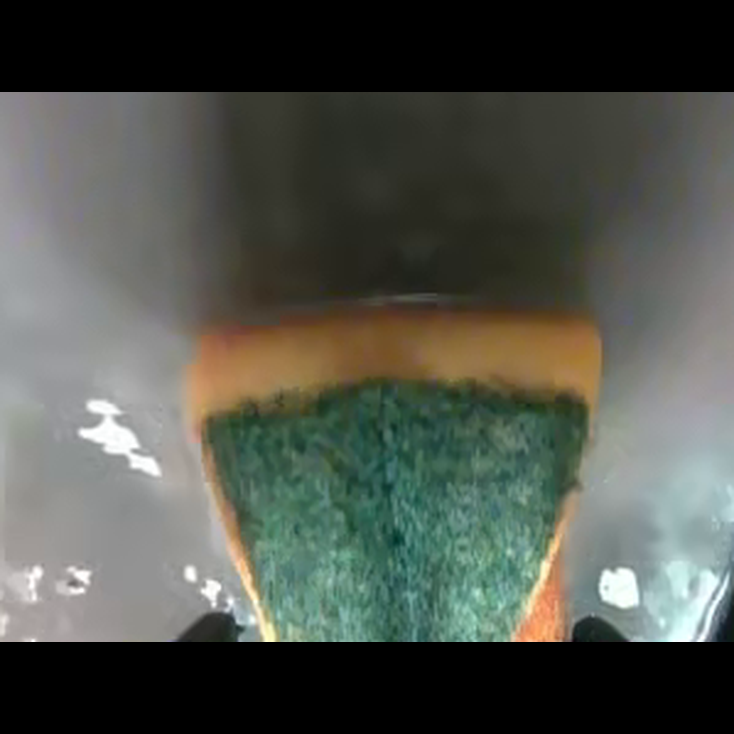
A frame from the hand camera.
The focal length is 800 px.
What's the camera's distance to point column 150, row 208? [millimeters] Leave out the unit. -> 115
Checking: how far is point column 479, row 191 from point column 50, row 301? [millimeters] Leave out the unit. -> 65
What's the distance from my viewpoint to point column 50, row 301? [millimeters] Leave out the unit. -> 119
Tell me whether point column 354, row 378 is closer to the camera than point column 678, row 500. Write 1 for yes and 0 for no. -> 1
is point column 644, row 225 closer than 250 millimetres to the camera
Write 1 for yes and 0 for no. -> 1
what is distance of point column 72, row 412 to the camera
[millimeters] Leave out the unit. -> 125
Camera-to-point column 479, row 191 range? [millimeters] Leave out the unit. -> 114
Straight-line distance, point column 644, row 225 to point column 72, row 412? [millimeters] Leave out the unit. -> 91
